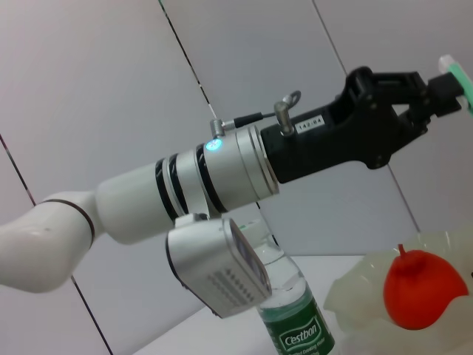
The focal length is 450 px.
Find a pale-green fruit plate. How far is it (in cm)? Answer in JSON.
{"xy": [355, 296], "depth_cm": 53.1}
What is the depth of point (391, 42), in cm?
56.4
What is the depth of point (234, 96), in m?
0.893
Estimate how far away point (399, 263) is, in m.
0.490
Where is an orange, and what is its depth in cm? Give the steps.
Location: (415, 291)
Endpoints: (387, 308), (445, 260)
Apparent span = sqrt((445 - 387)^2 + (308 - 260)^2) = 75 px
Actual span ≈ 8.1 cm
Distance from the camera = focal length * actual span / apparent span = 450 * 8.1 / 75 = 48.6 cm
